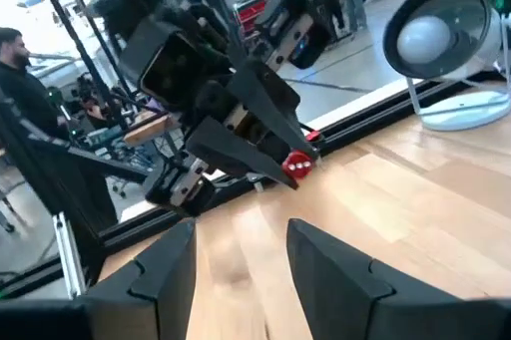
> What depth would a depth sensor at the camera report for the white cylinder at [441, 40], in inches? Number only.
15.4
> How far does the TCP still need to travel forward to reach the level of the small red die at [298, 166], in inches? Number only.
3.0
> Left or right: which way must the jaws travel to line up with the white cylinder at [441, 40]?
right
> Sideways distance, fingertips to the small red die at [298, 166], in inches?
1.4 right
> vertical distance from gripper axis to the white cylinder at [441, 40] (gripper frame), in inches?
3.0 up
